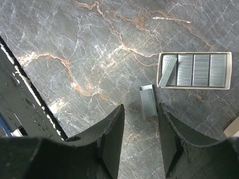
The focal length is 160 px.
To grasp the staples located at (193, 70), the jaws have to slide right.
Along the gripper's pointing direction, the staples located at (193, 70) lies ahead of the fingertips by 1.8 cm.
